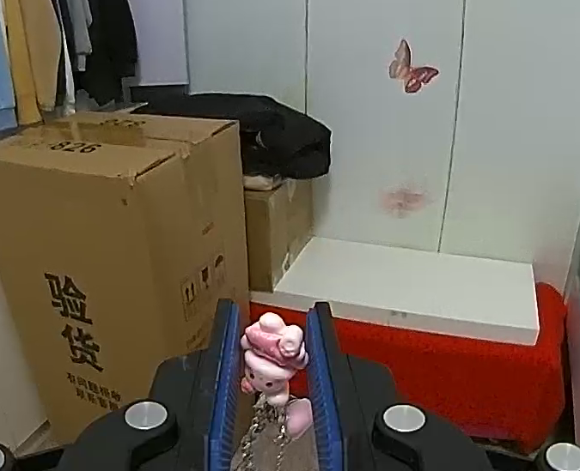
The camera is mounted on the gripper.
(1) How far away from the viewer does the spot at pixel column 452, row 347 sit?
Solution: I'd say 110.8 centimeters.
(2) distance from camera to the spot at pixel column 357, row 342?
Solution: 117.7 centimeters from the camera.
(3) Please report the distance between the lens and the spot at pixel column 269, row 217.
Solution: Depth: 116.4 centimeters.
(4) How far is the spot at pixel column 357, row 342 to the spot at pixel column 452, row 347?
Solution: They're about 21.4 centimeters apart.
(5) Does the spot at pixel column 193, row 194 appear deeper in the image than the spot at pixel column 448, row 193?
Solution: nope
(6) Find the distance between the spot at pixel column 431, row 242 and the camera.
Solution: It's 140.4 centimeters away.
